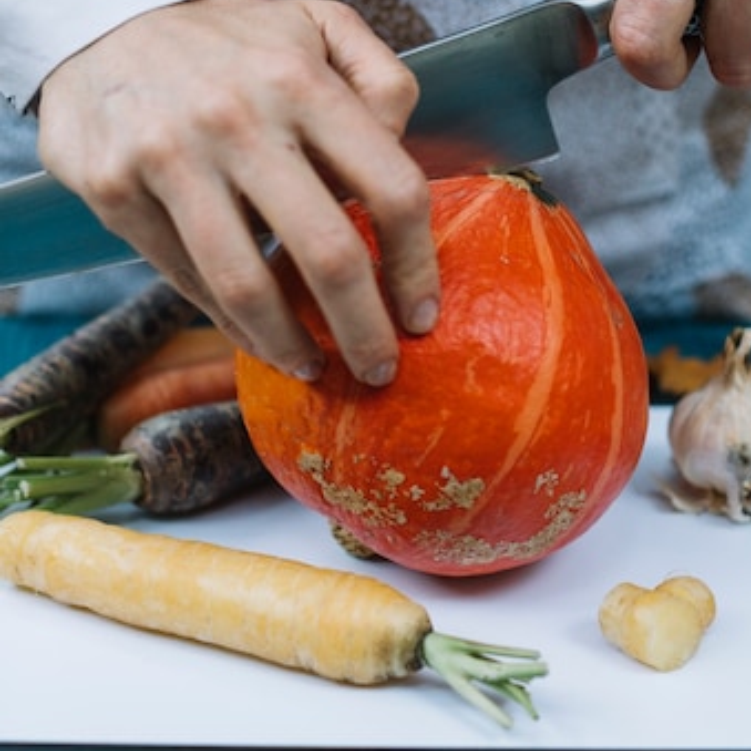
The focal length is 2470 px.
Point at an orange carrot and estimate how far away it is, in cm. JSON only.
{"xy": [162, 395], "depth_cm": 106.1}
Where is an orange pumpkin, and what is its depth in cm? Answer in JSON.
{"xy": [468, 397], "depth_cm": 89.4}
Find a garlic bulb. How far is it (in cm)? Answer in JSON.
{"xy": [743, 441], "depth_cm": 99.1}
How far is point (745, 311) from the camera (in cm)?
127.1
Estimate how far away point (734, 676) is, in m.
0.899
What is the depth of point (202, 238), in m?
0.834
